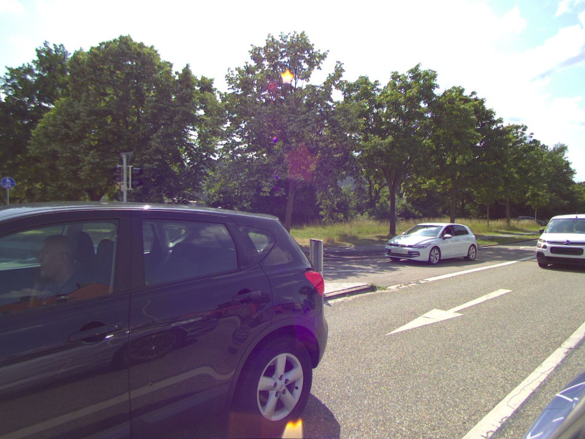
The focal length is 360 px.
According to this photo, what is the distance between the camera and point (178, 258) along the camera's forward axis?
331cm

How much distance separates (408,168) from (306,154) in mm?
9069

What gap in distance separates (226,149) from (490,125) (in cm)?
2299

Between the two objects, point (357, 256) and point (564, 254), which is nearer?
point (564, 254)

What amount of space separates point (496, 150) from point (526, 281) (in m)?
24.6

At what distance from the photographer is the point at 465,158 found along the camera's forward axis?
97.7 ft

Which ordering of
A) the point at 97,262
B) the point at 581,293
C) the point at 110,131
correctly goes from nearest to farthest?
1. the point at 97,262
2. the point at 581,293
3. the point at 110,131

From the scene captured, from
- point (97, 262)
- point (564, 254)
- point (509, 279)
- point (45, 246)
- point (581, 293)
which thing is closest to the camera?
point (45, 246)

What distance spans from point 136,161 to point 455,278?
1697cm

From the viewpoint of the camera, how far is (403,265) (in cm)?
1229

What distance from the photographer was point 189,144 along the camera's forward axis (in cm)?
2131

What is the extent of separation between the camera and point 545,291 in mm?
7924

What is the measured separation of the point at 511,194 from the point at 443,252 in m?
40.4

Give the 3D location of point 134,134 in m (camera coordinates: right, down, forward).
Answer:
(-8.90, -4.60, 19.94)

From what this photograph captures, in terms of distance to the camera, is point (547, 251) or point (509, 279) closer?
point (509, 279)

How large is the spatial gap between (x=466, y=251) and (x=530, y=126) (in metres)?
42.3

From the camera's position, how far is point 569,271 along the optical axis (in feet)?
35.8

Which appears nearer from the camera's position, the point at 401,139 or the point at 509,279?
the point at 509,279

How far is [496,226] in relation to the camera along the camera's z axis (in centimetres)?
4246

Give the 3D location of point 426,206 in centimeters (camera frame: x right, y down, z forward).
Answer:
(1978, -184, 5461)

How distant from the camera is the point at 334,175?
18.0m

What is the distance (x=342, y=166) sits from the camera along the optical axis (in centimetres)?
1946

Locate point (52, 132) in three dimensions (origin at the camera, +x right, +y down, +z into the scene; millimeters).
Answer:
(-12906, -4500, 18862)
